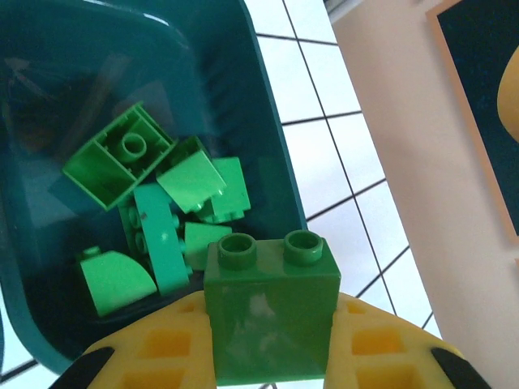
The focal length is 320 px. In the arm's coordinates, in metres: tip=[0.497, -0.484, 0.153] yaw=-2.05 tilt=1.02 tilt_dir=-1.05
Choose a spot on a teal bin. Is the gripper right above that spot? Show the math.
Teal bin: pixel (275, 162)
Spot straight below the gripper: (129, 311)
Error right in the picture ≈ 0.076 m
Error up in the picture ≈ 0.098 m
Picture right, in the arm's axes = (cos(yaw), sin(yaw)) = (cos(-2.05), sin(-2.05)) = (-0.461, -0.887)
Picture up, in the arm's axes = (-sin(yaw), cos(yaw)) = (0.887, -0.461)
Move = error right · picture right + error up · picture up = 0.076 · (-0.461, -0.887) + 0.098 · (0.887, -0.461) = (0.052, -0.113) m
Goal = tip + move = (0.497, -0.484) + (0.052, -0.113) = (0.549, -0.597) m
Distance to move = √(0.052² + (-0.113)²) = 0.124 m
Lined up (within 0.02 m)? 0.124 ≥ 0.02, so no
